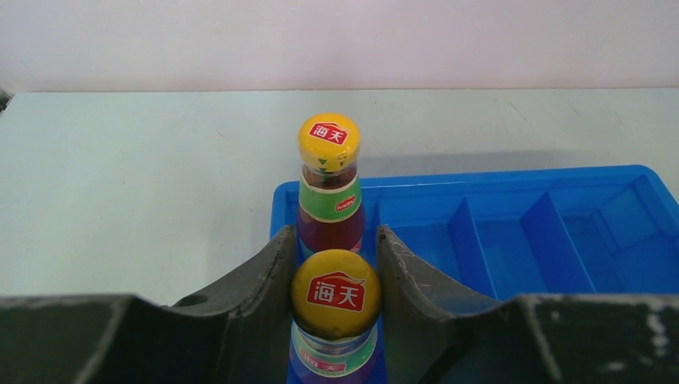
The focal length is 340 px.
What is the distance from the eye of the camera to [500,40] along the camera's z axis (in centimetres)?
43.6

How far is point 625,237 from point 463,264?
0.165m

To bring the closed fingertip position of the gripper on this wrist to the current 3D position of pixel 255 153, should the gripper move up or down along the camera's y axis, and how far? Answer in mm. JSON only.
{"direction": "up", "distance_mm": 66}

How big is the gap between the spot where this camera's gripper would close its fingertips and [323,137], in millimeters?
55

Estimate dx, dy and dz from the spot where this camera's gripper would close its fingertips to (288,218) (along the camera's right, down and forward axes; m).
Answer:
(-0.042, 0.003, 0.135)

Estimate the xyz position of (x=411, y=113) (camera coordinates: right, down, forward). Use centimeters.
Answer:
(9.4, -10.7, 46.0)

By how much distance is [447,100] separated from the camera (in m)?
0.474

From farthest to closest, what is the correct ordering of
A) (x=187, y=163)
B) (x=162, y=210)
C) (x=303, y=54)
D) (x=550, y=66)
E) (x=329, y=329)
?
(x=550, y=66) → (x=303, y=54) → (x=187, y=163) → (x=162, y=210) → (x=329, y=329)

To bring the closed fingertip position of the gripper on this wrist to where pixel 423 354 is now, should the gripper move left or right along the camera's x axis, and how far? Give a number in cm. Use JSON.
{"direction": "right", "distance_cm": 1.7}

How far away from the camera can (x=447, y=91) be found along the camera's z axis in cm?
48.4

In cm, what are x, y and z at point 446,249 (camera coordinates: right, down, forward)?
(10.8, 5.7, 35.2)

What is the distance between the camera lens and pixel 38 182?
1.265 ft

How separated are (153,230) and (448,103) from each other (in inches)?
15.64

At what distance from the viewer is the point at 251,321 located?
64 millimetres

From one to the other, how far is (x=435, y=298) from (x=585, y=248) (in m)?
0.373

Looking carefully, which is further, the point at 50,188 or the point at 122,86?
the point at 122,86

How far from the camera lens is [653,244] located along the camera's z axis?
30.7cm

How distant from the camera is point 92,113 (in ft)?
1.448

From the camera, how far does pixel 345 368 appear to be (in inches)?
5.41

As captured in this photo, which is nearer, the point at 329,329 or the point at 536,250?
the point at 329,329

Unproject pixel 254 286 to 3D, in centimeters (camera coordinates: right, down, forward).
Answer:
(-2.1, 2.2, 8.2)

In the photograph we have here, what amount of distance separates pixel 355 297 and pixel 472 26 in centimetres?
41.7

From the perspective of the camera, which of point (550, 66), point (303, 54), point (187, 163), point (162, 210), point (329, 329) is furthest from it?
point (550, 66)

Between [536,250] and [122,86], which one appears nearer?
[536,250]

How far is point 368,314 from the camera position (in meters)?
0.113

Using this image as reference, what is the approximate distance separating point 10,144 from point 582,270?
62.7cm

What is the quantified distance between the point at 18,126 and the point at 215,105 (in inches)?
9.48
